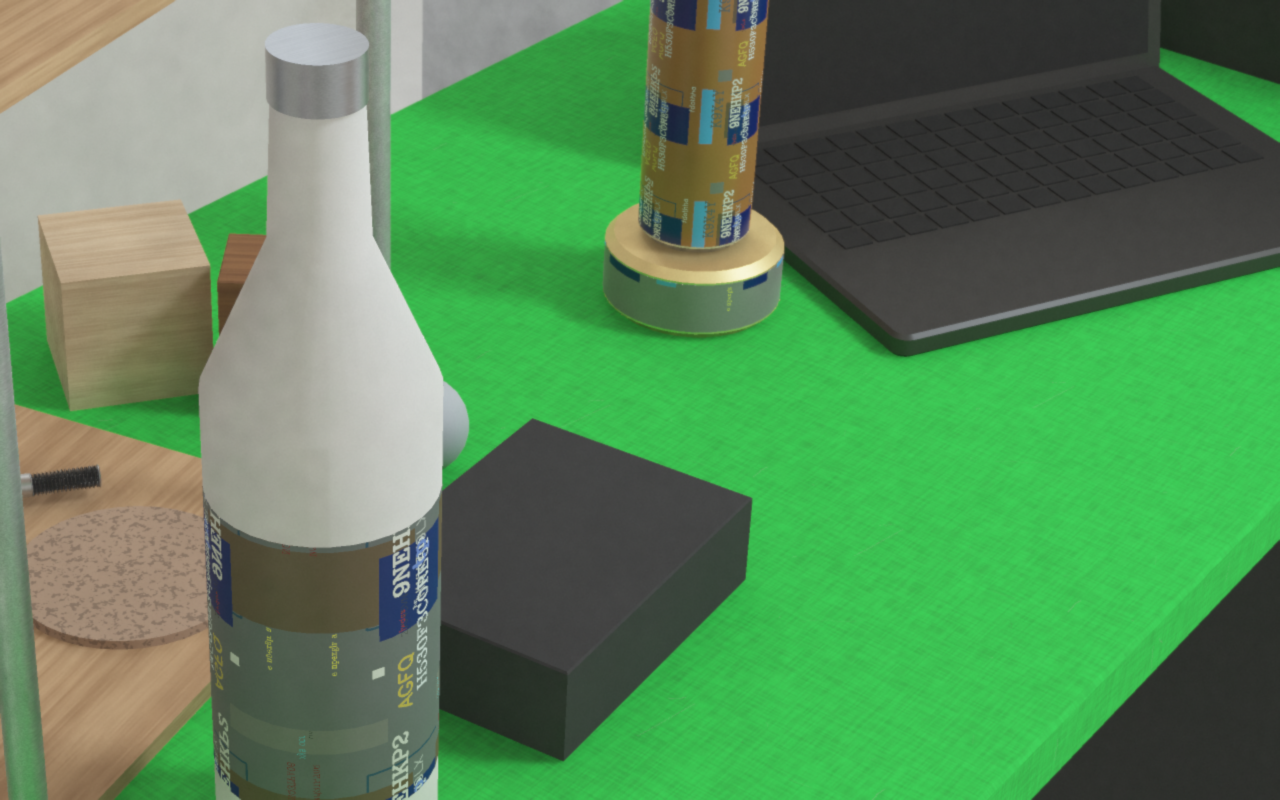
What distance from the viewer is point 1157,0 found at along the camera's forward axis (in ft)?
4.871

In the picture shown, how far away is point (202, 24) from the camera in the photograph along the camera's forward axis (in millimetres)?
1779

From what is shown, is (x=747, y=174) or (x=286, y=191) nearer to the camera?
(x=286, y=191)

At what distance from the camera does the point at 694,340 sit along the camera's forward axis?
122.9 centimetres

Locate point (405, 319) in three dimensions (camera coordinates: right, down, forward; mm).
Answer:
(-72, -25, 807)

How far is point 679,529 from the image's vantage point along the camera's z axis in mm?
1022

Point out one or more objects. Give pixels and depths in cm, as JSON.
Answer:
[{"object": "can", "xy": [692, 280], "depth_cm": 121.2}, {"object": "laptop", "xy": [999, 164], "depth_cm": 137.6}]

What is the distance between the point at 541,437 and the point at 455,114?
394mm

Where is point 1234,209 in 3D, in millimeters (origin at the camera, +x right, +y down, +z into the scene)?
(304, -97, 1347)

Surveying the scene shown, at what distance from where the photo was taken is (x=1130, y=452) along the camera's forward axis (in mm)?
1165

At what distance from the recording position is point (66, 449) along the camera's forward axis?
1110 mm

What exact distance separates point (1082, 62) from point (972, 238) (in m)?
0.215

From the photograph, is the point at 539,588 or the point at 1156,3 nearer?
the point at 539,588

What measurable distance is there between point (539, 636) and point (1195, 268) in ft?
1.570

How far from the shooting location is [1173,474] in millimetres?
1151

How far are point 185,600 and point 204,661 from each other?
3.5cm

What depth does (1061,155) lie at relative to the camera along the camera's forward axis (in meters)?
1.389

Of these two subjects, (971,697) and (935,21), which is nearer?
(971,697)
